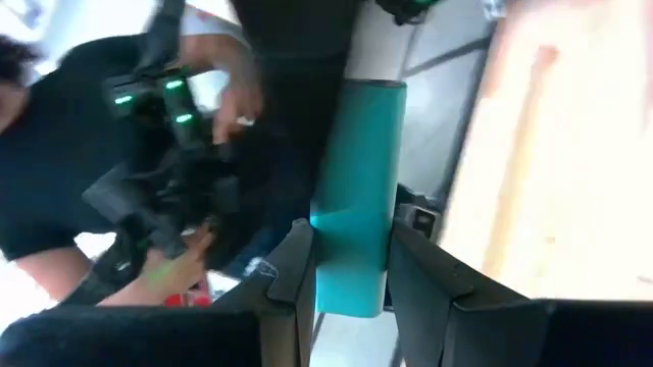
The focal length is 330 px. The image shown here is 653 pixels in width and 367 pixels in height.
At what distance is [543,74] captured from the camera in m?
0.363

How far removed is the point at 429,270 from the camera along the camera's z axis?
2.84 inches

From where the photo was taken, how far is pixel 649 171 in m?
0.250

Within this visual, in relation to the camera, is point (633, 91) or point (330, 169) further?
point (633, 91)

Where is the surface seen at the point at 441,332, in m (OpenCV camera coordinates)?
(0.023, 0.030, 0.066)

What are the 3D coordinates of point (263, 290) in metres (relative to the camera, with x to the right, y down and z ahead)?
(-0.011, 0.021, 0.063)

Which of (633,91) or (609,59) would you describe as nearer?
(633,91)

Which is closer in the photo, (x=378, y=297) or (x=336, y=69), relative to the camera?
(x=336, y=69)

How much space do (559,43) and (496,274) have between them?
26.0 centimetres

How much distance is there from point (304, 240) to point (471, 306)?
0.044 metres

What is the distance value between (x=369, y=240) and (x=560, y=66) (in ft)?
1.222

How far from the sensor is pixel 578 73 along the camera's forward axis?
32.7cm

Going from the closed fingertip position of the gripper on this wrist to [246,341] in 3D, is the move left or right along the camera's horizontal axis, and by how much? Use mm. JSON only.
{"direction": "left", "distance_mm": 19}

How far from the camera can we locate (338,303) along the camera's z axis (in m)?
0.103

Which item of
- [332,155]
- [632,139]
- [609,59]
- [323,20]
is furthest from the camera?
[609,59]

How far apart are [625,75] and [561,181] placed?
104mm

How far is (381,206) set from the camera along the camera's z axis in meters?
0.091

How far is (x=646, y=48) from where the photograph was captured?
11.11 inches

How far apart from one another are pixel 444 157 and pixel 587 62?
185 mm

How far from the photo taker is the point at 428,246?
8.6 cm

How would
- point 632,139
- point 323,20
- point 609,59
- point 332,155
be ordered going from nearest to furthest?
point 323,20, point 332,155, point 632,139, point 609,59

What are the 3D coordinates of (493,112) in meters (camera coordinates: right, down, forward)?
(0.210, -0.086, 0.410)

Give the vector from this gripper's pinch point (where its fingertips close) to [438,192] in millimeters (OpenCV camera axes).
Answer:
(143, -4, 337)

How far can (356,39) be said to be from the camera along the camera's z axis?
60 millimetres

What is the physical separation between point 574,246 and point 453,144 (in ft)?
0.678

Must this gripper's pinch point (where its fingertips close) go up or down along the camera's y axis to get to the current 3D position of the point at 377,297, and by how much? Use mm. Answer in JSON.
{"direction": "down", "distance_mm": 17}

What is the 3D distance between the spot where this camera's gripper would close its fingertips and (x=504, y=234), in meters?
0.291
